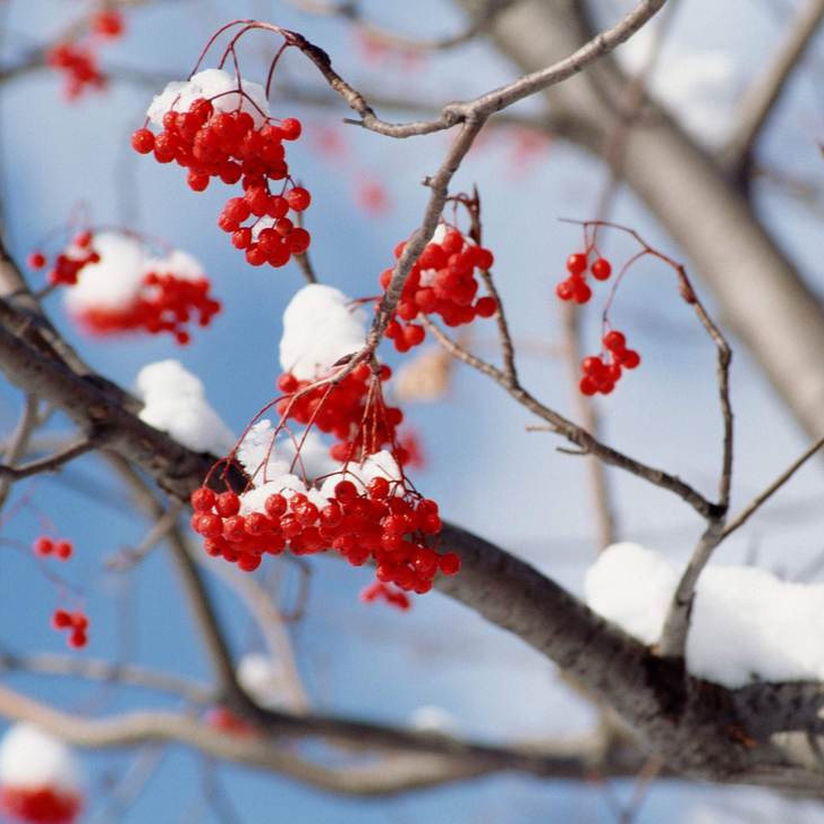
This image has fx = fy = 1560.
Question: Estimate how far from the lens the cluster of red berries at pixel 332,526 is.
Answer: 60.0 centimeters

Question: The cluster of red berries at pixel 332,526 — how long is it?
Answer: 10.4 centimeters

